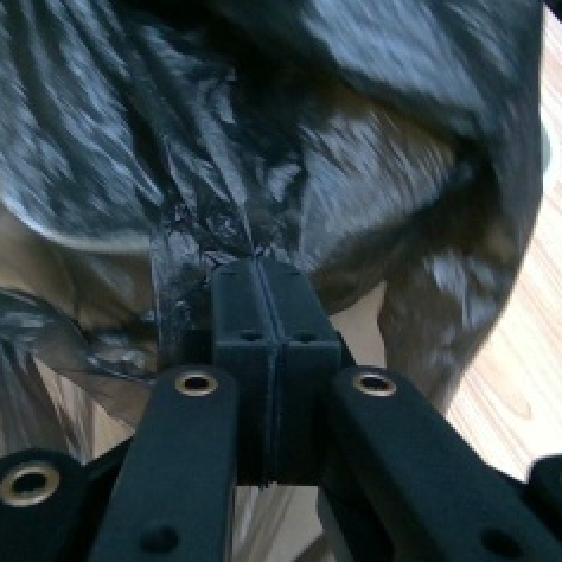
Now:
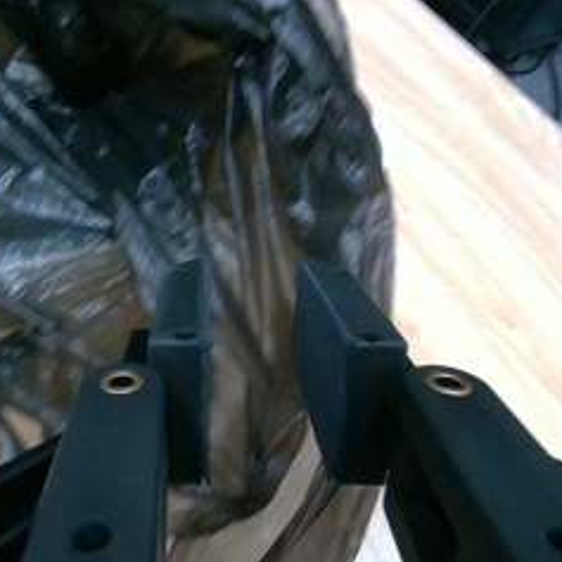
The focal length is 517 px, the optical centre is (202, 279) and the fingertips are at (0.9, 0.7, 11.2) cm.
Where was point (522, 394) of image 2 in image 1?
out of view
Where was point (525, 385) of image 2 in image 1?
out of view
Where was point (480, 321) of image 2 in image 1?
[554, 339]
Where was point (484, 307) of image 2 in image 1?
[559, 324]
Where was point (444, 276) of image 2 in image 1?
[525, 288]
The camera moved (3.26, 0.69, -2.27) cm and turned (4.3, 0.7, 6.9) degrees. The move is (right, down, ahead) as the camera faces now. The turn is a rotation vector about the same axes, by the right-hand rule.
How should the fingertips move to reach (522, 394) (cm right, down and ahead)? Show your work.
In image 1: out of view, so can't triangulate
Depth by eye ~ 29.4 cm
Right of the camera ~ 18.4 cm
Down from the camera ~ 6.6 cm
Offset = (right, down, depth) - fingertips = (18.4, 6.6, 29.4) - (0.9, 0.7, 11.2) = (17.5, 5.9, 18.2) cm
Would the fingertips close on that exact spot? no
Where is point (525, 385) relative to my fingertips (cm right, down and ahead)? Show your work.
In image 1: out of view, so can't triangulate
Depth by eye ~ 29.7 cm
Right of the camera ~ 18.7 cm
Down from the camera ~ 6.2 cm
Offset = (right, down, depth) - fingertips = (18.7, 6.2, 29.7) - (0.9, 0.7, 11.2) = (17.8, 5.5, 18.5) cm
Would the fingertips close on that exact spot? no
